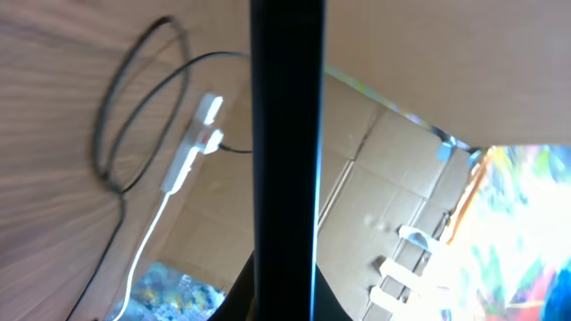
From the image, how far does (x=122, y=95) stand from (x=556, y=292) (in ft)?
5.112

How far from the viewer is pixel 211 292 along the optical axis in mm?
1000

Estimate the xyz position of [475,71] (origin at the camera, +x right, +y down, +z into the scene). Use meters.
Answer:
(0.362, -0.172, 0.552)

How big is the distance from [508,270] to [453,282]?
22.2 cm

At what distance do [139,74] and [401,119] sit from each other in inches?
35.35

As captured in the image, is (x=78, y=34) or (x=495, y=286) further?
(x=495, y=286)

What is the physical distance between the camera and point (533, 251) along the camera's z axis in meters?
1.078

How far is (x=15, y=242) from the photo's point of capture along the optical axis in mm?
213

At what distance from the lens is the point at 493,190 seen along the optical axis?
3.423ft

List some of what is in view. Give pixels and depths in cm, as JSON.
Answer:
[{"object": "phone", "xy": [285, 134], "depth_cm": 5.0}]

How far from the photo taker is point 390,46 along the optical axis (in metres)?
0.619

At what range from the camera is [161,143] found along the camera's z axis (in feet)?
1.390

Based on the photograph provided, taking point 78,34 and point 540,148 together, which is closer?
point 78,34

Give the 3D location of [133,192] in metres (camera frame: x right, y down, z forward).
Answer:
(-0.219, 0.045, 0.413)

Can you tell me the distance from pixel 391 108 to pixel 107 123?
90.3cm

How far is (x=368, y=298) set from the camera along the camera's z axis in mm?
1037

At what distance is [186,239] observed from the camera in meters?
0.977

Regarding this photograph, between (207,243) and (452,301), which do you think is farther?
(452,301)
